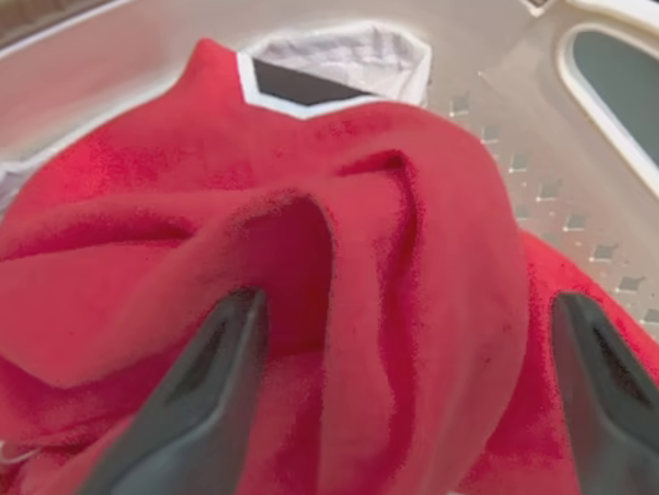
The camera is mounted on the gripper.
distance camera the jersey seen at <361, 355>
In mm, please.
98 mm
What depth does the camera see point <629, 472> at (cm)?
7.6 cm
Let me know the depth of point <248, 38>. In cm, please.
17.9 cm
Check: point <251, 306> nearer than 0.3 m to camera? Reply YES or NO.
YES
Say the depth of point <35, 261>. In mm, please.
130 mm
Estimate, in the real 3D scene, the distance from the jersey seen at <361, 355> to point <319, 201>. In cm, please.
2.2 cm
